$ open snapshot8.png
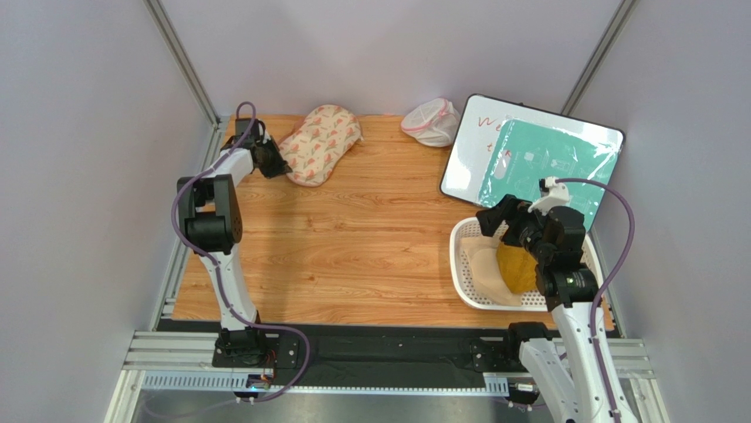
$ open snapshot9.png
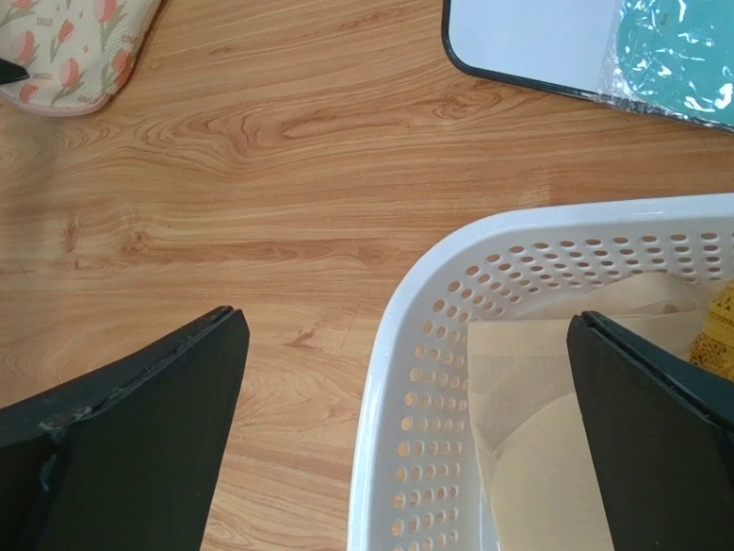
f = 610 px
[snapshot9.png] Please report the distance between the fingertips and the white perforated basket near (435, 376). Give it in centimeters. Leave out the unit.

15.7

